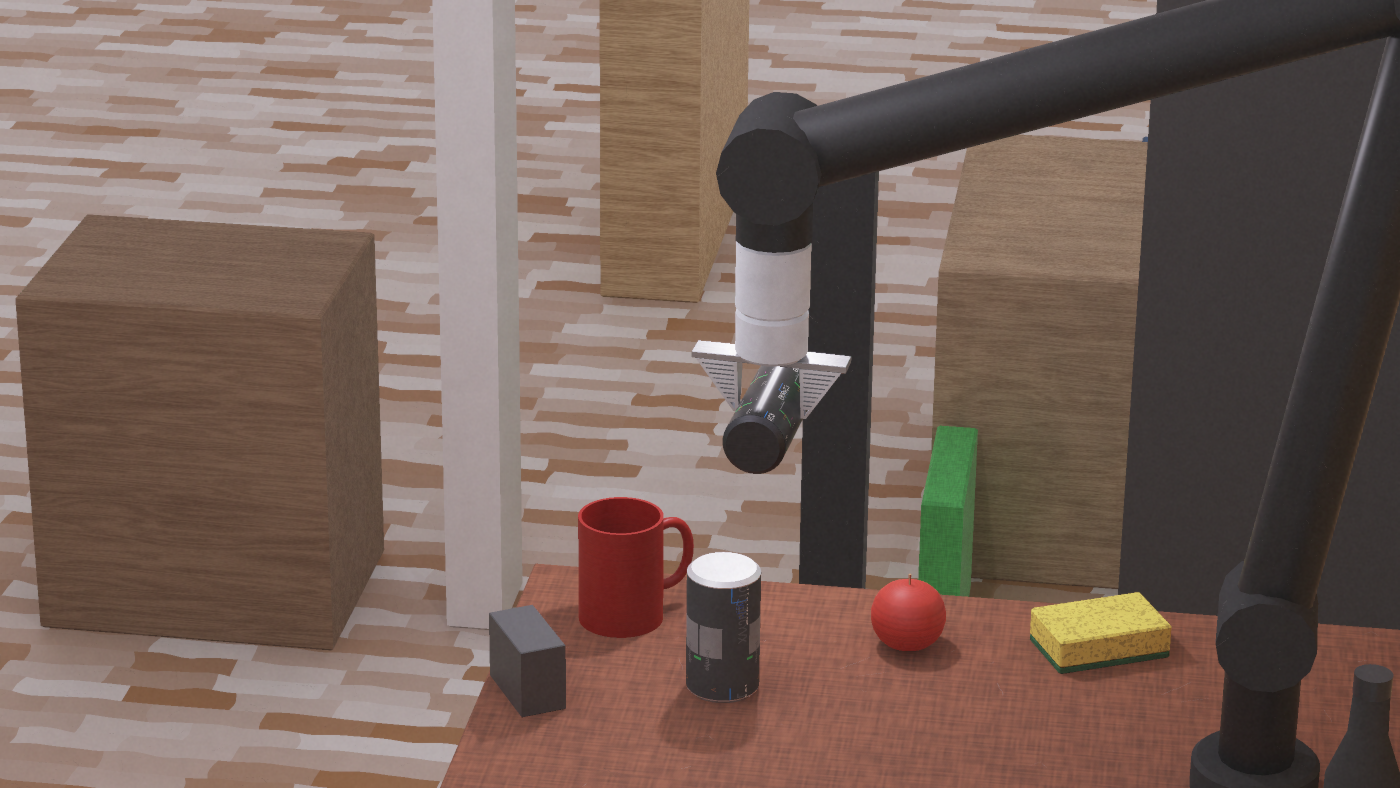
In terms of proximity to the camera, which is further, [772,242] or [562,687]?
[562,687]

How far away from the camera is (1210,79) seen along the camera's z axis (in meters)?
2.724

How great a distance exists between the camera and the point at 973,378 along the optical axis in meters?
4.632

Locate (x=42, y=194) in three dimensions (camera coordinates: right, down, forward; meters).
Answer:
(-1.137, -0.345, 6.044)

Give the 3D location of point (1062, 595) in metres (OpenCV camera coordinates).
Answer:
(0.489, 0.272, 4.713)

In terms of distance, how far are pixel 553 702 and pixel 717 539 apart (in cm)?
175.7

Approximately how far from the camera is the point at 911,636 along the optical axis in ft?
10.460

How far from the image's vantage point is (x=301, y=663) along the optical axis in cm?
452.0

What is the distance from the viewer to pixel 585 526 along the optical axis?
10.533ft

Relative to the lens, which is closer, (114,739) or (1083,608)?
(1083,608)

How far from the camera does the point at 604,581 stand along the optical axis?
3.218m

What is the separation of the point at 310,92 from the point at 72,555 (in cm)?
213.8

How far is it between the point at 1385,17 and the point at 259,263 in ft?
7.030

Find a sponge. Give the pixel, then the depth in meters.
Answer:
(1100, 633), 3.186 meters

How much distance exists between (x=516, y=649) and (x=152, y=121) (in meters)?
3.482

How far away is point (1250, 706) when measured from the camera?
2930 mm

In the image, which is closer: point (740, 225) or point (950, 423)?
point (740, 225)

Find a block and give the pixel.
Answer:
[527, 660]

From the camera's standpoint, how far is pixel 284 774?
167.88 inches
